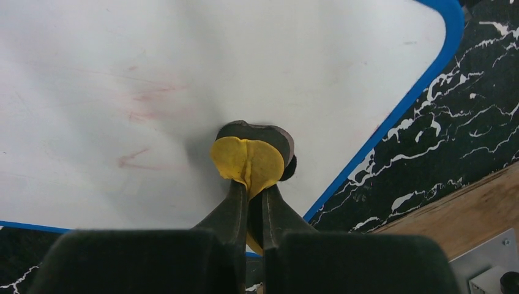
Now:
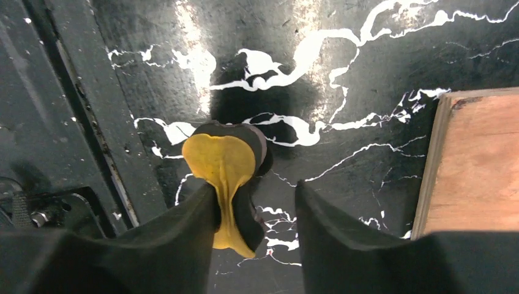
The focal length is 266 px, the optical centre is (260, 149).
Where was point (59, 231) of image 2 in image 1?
on the gripper
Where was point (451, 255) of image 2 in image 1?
on the gripper
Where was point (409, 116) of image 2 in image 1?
out of view
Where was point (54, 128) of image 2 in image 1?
out of view
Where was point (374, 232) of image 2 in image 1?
on the gripper
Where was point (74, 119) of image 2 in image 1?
out of view
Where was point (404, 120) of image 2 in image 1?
out of view
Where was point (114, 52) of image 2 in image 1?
out of view
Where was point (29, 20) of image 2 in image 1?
out of view
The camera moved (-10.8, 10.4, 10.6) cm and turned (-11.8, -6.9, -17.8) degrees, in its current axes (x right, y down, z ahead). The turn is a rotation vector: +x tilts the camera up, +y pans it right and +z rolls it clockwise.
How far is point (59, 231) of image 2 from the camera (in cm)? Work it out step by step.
Same point in image 1: it moves with the camera, so can't triangulate
Estimated depth ≈ 3.5 cm
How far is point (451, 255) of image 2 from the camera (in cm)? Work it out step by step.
Same point in image 1: it moves with the camera, so can't triangulate
Estimated depth ≈ 3.3 cm
